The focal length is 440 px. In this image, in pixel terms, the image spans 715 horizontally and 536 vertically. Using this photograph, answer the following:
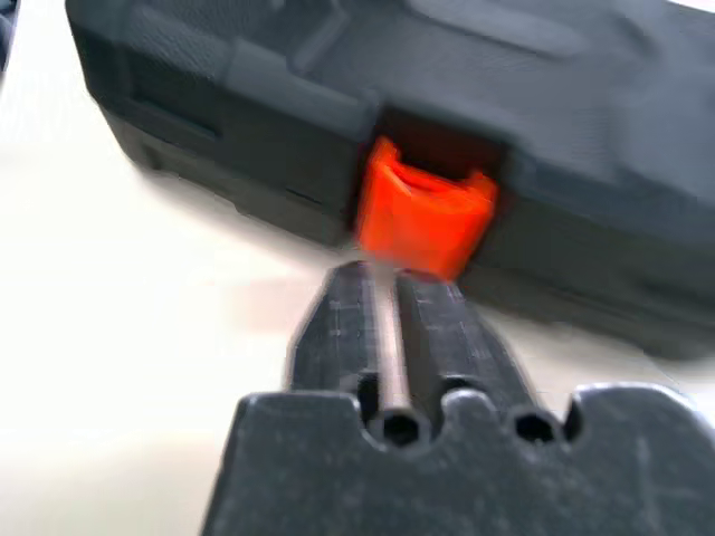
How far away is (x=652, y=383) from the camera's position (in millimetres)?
136

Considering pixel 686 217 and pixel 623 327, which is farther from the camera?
pixel 623 327

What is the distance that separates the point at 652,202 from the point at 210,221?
0.127 m

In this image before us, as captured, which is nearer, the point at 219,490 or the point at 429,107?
the point at 219,490

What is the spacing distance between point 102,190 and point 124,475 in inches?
3.78

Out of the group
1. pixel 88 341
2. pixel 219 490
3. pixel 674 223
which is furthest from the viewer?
pixel 88 341

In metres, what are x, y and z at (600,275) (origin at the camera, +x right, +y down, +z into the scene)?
(0.063, 0.003, 0.113)

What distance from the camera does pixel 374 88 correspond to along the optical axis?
0.106m

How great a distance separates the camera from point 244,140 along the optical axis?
117 millimetres

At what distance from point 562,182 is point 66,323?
137mm

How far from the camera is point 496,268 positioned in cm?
12.0

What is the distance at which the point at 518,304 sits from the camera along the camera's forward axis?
0.430 feet

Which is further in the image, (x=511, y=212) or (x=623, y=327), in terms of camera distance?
(x=623, y=327)

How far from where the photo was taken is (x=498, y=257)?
0.382 ft

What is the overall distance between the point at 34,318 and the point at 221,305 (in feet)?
0.173

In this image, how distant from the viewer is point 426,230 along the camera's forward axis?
0.106 metres

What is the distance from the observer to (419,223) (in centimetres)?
10.5

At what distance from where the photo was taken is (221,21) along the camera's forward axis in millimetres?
115

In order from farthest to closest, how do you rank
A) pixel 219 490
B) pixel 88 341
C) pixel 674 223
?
pixel 88 341
pixel 674 223
pixel 219 490

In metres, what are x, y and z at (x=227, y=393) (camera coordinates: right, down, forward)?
(-0.035, 0.036, 0.120)

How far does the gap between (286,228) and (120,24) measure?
0.232 ft

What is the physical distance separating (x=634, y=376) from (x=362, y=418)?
11.1 cm

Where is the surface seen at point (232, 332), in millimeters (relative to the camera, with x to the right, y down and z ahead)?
(-36, 20, 129)
